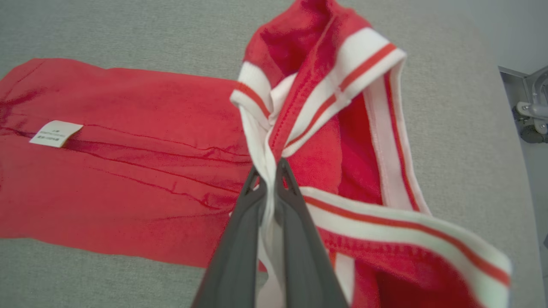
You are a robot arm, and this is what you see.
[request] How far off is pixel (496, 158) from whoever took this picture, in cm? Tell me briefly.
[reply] Looking through the camera, pixel (496, 158) is about 22.2 cm away.
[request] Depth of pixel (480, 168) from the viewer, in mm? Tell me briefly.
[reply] Seen from the camera, pixel (480, 168) lies at a depth of 216 mm.
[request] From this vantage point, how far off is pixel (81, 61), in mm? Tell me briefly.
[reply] Pixel (81, 61) has a depth from the camera of 212 mm.
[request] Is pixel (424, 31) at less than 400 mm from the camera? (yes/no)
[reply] yes
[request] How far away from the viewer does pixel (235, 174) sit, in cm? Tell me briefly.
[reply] Pixel (235, 174) sits 18.4 cm from the camera.
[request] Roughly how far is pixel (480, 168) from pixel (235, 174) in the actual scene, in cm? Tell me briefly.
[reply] In the real scene, pixel (480, 168) and pixel (235, 174) are separated by 25.9 cm, point to point.
